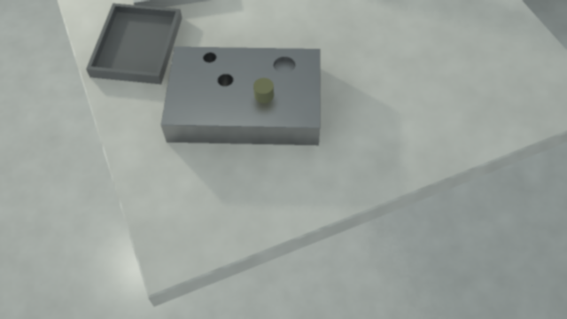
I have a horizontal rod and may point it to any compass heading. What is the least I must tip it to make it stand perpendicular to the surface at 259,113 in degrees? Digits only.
90
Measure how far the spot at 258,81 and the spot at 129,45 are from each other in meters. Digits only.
0.195
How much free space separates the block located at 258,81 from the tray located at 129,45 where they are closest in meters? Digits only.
0.014
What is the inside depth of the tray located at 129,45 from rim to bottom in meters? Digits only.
0.011
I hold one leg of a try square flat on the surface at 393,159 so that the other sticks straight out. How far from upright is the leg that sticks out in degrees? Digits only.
0
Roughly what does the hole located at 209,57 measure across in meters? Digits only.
0.016
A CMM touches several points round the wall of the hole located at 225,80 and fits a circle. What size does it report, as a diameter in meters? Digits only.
0.018
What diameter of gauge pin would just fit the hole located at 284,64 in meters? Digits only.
0.025
